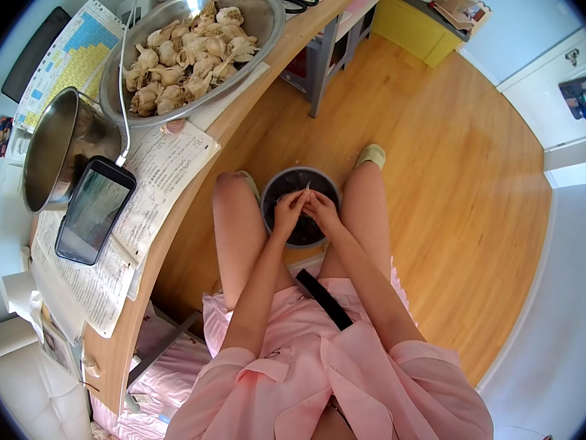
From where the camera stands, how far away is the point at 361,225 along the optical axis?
1.661 feet

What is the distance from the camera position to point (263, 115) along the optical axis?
1.02 meters

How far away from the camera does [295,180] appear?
0.75m

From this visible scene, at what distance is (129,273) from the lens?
9.83 inches

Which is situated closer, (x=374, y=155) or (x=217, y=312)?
(x=217, y=312)

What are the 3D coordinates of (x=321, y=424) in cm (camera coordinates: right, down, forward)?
(3.2, 24.0, 18.2)

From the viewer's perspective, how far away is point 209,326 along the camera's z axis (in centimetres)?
58.1

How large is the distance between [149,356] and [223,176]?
0.65 metres

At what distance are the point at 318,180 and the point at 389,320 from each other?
51.2 cm

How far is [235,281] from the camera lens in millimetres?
472

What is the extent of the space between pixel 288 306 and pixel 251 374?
0.22 metres

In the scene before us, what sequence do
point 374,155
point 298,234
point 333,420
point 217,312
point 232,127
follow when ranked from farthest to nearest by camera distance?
point 374,155 → point 298,234 → point 217,312 → point 232,127 → point 333,420

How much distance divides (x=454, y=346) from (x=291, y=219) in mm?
1383

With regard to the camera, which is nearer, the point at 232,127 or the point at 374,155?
the point at 232,127

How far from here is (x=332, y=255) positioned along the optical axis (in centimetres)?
52.2

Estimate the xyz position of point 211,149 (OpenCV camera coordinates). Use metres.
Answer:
(-0.103, -0.088, 0.260)

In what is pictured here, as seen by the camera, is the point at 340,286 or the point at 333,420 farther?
the point at 340,286

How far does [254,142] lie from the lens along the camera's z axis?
1020mm

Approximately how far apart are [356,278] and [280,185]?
469 millimetres

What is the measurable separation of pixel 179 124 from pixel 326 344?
36.7cm

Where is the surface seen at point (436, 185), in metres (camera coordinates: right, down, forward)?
(0.751, -0.185, 0.998)

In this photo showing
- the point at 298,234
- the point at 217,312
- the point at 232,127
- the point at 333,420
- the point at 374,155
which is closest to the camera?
the point at 333,420

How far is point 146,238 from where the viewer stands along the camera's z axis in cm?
25.0
